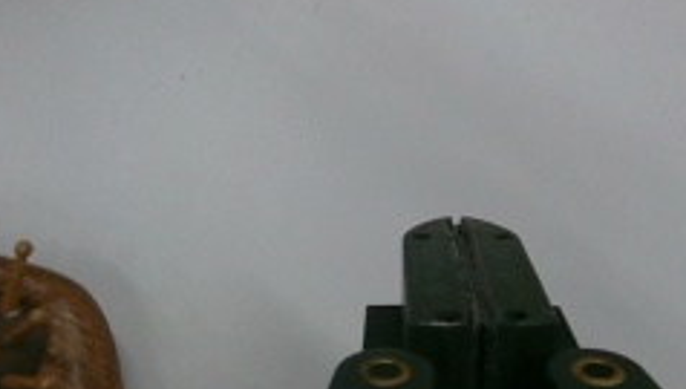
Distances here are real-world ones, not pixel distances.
the spot at [338, 188] distance from the spot at [517, 90]	2.9 in
the spot at [350, 47] distance to camera	8.1 in
camera-to-spot at [338, 188] distance	7.1 in
the spot at [606, 280] z distance from camera	7.0 in
the spot at [338, 148] depth (from camera)	7.4 in
estimated depth of the spot at [517, 90]	8.2 in
the spot at [350, 47]–the spot at [292, 33] distance	0.7 in
the spot at [572, 226] observed depth	7.3 in
